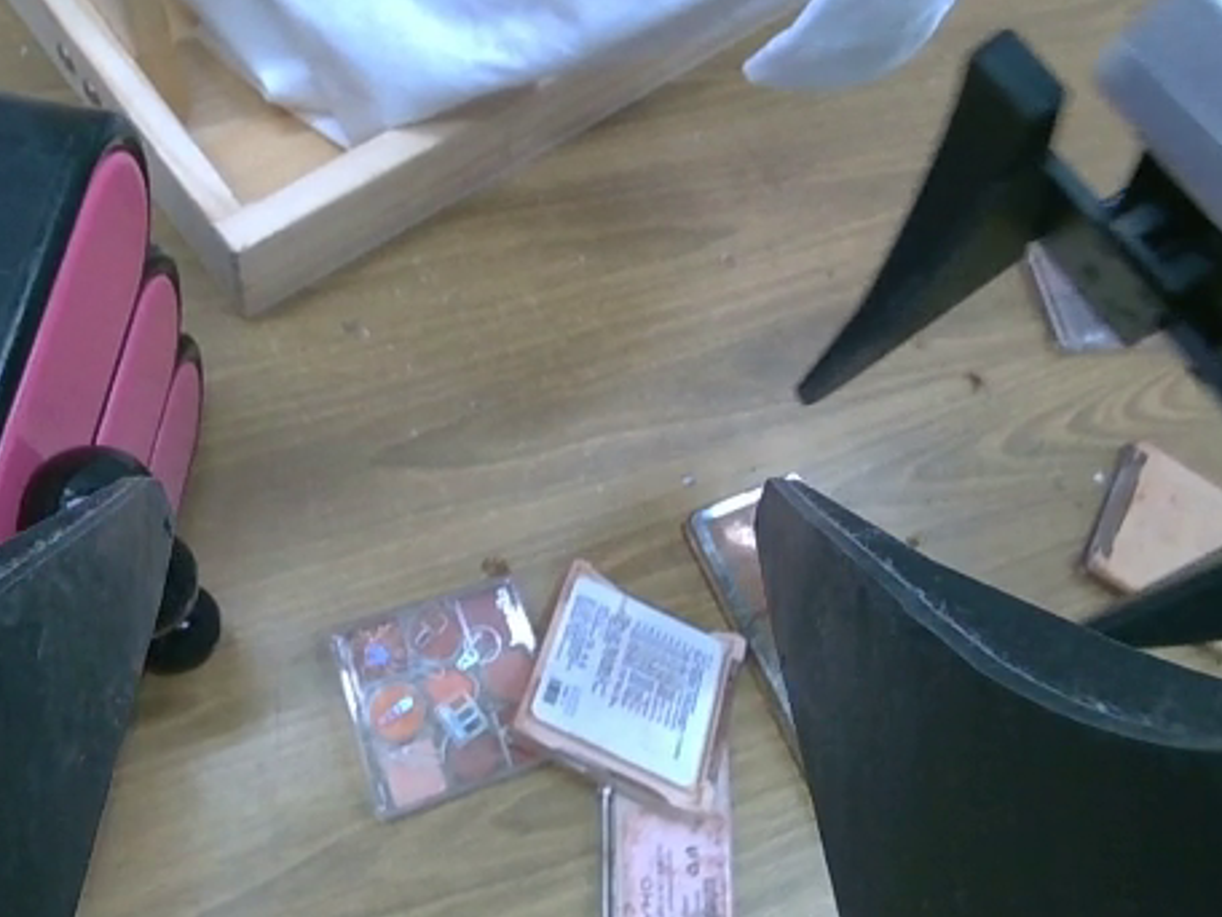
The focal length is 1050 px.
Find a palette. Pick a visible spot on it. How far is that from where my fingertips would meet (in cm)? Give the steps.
Where the fingertips would meet: at (460, 505), depth ≈ 14.9 cm
Palette: at (435, 668), depth ≈ 36.4 cm
Ahead = object depth − fingertip depth = 36.4 − 14.9 = 21.5 cm
Right of the fingertips ≈ -1.8 cm
Down from the fingertips ≈ 8.4 cm
Distance = √(ahead² + right² + down²) = √(21.5² + (-1.8)² + 8.4²) = 23.2 cm
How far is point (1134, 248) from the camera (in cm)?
23.5
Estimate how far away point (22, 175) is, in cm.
22.6
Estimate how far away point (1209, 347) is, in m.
0.246
